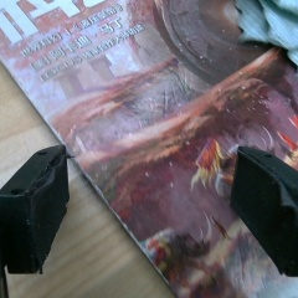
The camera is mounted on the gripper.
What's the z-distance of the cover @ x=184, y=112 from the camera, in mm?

approx. 121 millimeters

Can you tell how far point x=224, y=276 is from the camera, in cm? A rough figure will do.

approx. 10 centimeters

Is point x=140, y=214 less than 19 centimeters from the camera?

yep

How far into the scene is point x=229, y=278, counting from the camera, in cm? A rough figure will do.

approx. 10 centimeters

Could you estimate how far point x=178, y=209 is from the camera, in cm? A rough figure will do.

approx. 10 centimeters

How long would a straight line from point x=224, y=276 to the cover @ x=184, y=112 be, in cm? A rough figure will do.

approx. 7 centimeters

